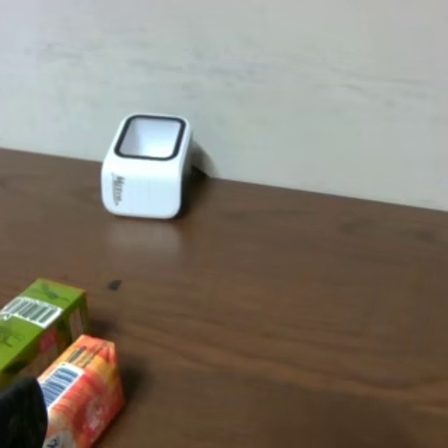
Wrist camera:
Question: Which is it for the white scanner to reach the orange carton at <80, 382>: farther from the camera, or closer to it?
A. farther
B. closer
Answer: B

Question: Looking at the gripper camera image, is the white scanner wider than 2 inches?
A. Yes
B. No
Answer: A

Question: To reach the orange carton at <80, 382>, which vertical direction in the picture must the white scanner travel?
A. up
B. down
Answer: B

